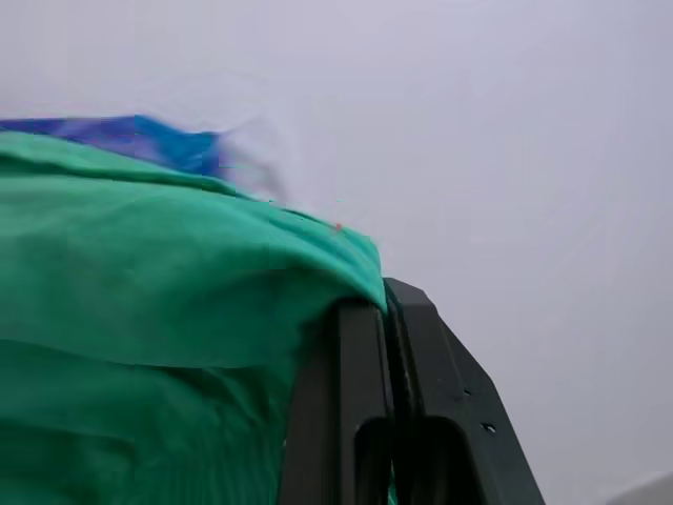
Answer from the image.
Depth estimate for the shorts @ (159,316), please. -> The range from the camera to the shorts @ (159,316) is 3.3 inches.
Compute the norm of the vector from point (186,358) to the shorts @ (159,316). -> The actual distance between point (186,358) and the shorts @ (159,316) is close to 0.4 inches.
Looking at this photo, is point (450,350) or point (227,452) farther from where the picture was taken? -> Seen from the camera, of point (450,350) and point (227,452) the further one is point (227,452).
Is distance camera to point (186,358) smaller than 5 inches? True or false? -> true
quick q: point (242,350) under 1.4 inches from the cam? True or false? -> false
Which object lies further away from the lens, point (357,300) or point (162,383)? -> In this photo, of point (357,300) and point (162,383), the more distant one is point (162,383).
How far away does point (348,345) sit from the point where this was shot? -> Point (348,345) appears at a camera distance of 2.7 inches.
